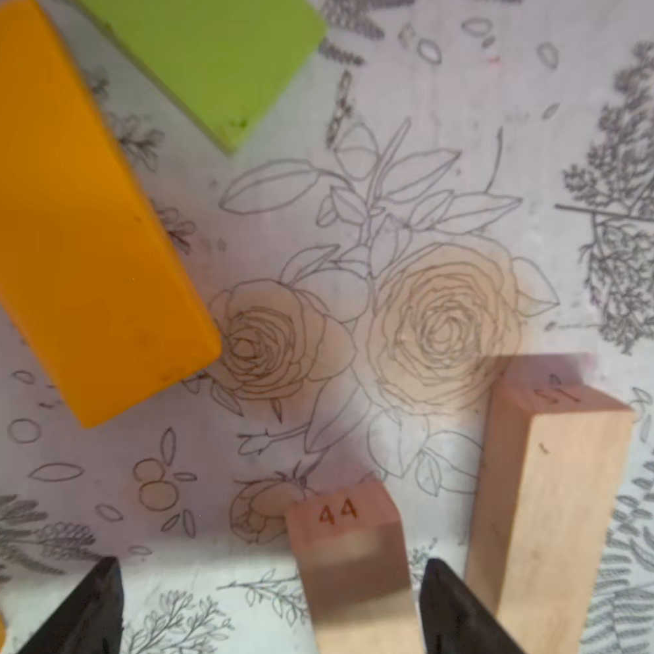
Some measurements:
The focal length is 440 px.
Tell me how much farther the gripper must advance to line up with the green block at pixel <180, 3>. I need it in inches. 0.8
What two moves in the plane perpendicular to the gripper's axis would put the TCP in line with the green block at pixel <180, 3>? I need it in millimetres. left 15 and up 99
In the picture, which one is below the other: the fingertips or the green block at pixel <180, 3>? the fingertips
